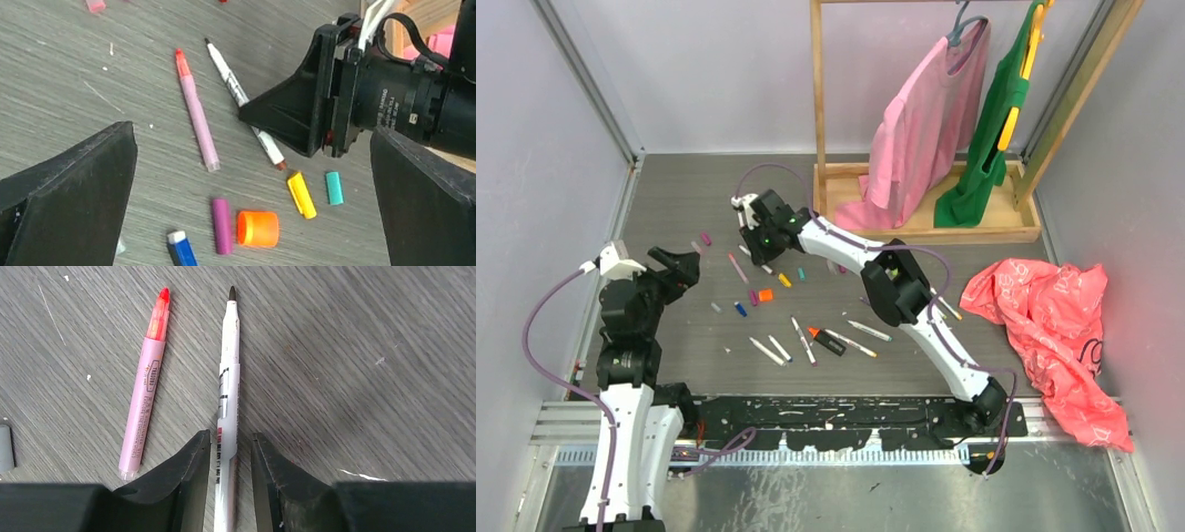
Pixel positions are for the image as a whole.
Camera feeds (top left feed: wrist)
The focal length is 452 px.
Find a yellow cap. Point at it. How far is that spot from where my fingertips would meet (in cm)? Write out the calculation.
Where the fingertips would meet: at (252, 133), depth ≈ 14.9 cm
Yellow cap: at (300, 195), depth ≈ 39.9 cm
Forward = object depth - fingertip depth = 39.9 - 14.9 = 25.0 cm
Right of the fingertips ≈ 3.9 cm
Down from the fingertips ≈ 8.4 cm
Distance = √(forward² + right² + down²) = √(25.0² + 3.9² + 8.4²) = 26.7 cm
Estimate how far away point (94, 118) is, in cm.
32.2
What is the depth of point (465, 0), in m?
0.267
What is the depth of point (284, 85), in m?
0.347
